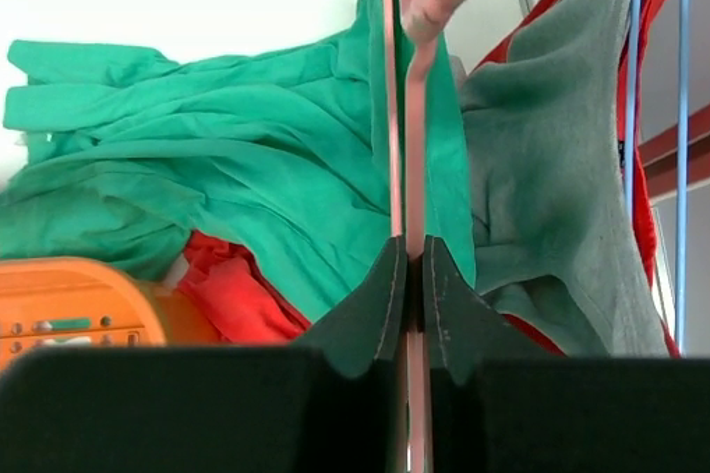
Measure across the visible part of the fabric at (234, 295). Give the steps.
Real span ≈ 5.7 cm
Opposite edges: (208, 320), (259, 272)
Span in pixels = √((259 − 208)² + (320 − 272)²) = 70 px
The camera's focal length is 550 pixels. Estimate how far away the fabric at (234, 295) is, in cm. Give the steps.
Depth = focal length × real span ÷ span in pixels = 550 × 5.7 ÷ 70 = 44.8 cm
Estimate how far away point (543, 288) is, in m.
0.36
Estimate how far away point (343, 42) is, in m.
0.51
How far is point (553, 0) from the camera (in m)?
0.34
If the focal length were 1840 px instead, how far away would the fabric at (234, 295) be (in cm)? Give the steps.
Depth = focal length × real span ÷ span in pixels = 1840 × 5.7 ÷ 70 = 149.8 cm
